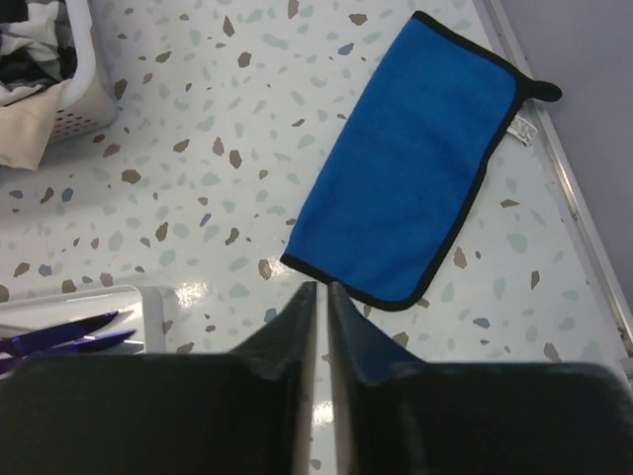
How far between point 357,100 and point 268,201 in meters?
0.140

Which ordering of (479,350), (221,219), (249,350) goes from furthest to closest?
(221,219) > (479,350) > (249,350)

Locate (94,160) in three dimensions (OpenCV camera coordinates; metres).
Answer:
(-0.245, -0.088, 0.410)

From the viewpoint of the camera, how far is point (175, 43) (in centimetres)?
42.5

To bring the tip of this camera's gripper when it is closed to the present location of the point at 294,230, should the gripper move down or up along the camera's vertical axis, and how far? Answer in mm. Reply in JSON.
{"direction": "up", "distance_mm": 31}

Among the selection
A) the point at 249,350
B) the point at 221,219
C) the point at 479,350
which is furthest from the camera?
the point at 221,219

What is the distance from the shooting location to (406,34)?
397mm

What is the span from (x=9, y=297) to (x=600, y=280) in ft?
1.924

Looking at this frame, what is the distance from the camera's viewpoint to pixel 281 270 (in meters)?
0.381

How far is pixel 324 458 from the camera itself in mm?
352

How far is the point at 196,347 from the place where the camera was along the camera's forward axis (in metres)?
0.374

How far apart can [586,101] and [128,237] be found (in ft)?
1.530

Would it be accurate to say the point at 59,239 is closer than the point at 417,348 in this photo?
No

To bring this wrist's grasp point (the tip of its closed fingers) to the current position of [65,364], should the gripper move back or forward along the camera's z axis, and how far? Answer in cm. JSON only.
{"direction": "back", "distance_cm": 11.5}

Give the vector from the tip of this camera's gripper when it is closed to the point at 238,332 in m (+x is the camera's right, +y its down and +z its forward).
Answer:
(-0.081, 0.067, 0.225)

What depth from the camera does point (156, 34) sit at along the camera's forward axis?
428 millimetres

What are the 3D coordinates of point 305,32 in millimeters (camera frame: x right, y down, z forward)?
(-21, -229, 418)

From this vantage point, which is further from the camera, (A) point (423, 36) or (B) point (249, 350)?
(A) point (423, 36)

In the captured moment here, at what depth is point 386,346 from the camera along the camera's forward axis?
3.60 inches

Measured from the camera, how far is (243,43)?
421 mm

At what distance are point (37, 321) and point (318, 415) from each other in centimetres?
29.4

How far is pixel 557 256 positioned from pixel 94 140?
1.598 ft

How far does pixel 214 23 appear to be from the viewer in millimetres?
426

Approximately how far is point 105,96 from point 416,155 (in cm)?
30.9

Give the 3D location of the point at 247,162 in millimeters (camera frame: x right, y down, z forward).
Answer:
(-79, -83, 400)

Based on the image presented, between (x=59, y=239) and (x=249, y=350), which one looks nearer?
(x=249, y=350)

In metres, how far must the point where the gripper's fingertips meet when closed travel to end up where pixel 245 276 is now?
0.245
